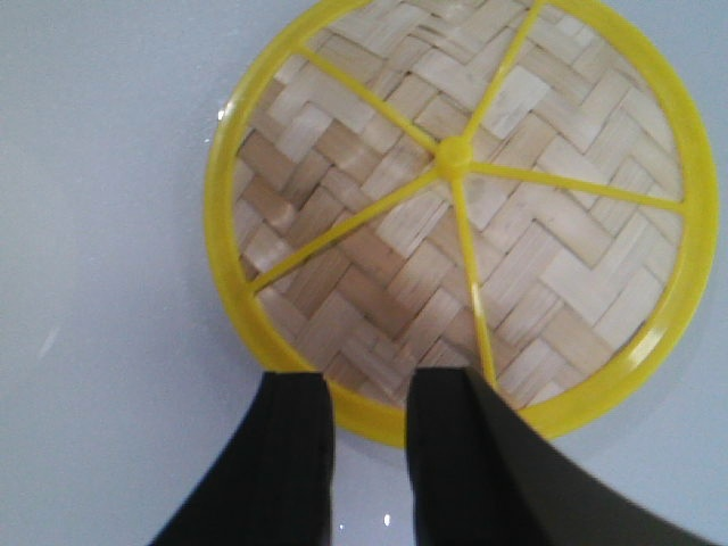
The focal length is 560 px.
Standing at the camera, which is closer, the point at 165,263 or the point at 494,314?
the point at 494,314

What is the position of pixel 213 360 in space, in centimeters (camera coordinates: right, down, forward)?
(-6.7, 4.6, 25.7)

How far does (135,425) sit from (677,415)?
234 millimetres

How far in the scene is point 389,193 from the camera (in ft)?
0.74

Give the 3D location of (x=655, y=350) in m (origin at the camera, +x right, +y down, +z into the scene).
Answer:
(0.118, 0.036, 0.225)

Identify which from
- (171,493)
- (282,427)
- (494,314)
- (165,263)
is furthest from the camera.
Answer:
(165,263)

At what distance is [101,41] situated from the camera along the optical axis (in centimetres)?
30.1

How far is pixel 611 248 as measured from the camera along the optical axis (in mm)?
225

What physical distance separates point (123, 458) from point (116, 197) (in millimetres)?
123

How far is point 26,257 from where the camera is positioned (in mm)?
275

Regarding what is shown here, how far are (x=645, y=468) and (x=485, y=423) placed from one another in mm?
179

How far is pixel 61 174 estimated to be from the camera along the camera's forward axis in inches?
11.18

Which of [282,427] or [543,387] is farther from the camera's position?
[543,387]

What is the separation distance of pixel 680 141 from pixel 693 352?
90 millimetres

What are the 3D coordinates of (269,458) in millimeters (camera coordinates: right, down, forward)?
(-14, 31, 87)

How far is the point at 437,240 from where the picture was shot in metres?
0.22

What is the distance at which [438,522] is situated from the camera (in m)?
0.08

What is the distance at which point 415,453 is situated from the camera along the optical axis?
95 millimetres

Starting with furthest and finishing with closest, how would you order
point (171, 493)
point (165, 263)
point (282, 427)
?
point (165, 263)
point (171, 493)
point (282, 427)

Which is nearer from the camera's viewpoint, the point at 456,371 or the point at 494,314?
the point at 456,371

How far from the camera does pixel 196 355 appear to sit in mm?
258

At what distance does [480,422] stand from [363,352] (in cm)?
13.4

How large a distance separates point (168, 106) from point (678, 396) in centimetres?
27.4
